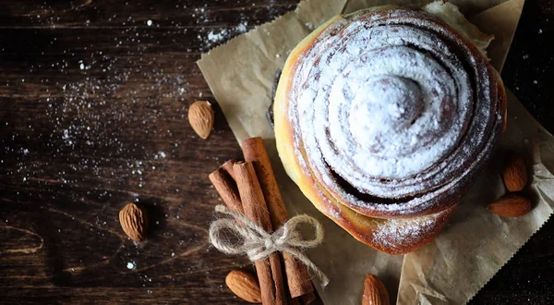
What is the distance between the camera and the twine bow @ x=266, y=239?
39.1 cm
distance from camera to the cinnamon stick @ x=277, y=214?
40.5 cm
Camera-to-surface at x=400, y=127 range?
33.8 cm
Which sits closer to the camera, the baked bun @ x=388, y=123 or the whole almond @ x=511, y=205, in this frame?
the baked bun
Is the surface at x=525, y=237 in excess of 20 cm from the lens? Answer yes or no.
yes
Along the viewing direction, how far away is the surface at x=83, y=115?
43.6 cm
does the surface at x=235, y=17 exceed 20 cm in distance from the camera
Answer yes or no.
yes
How far is the whole almond @ x=511, y=205 away from the surface at x=525, y=237?
2.0 cm
